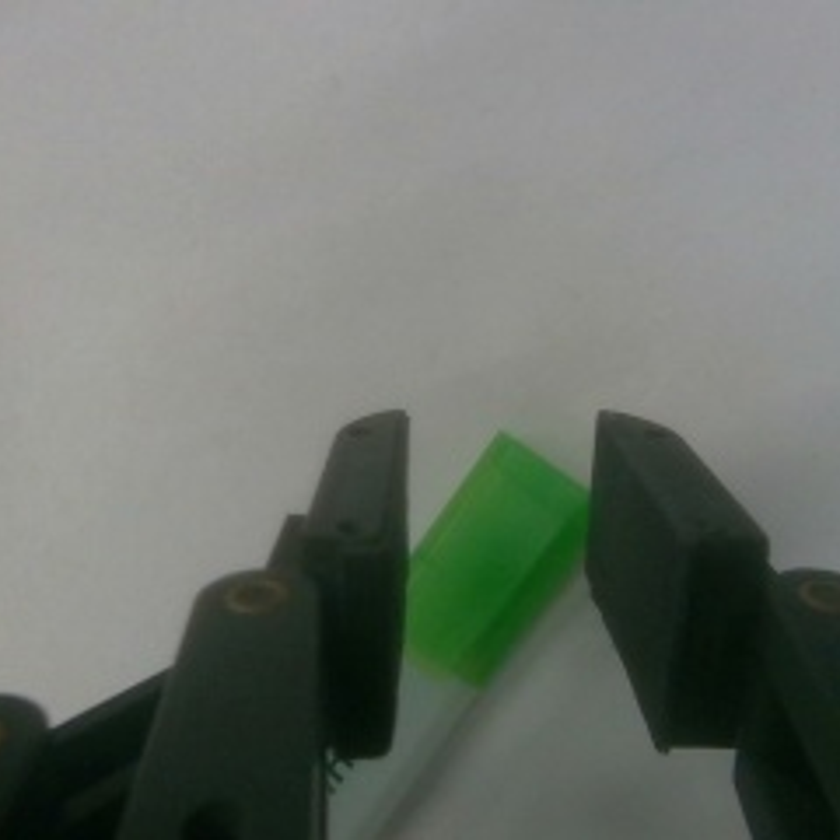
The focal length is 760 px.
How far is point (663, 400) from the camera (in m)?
0.15
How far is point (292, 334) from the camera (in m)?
0.17
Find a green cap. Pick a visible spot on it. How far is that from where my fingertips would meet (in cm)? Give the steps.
Where the fingertips would meet: at (493, 464), depth ≈ 11.2 cm
Green cap: at (498, 551), depth ≈ 14.3 cm
Forward = object depth − fingertip depth = 14.3 − 11.2 = 3.1 cm
Right of the fingertips ≈ 0.4 cm
Down from the fingertips ≈ 1.8 cm
Total distance = √(forward² + right² + down²) = √(3.1² + 0.4² + 1.8²) = 3.6 cm
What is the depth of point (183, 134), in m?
0.18
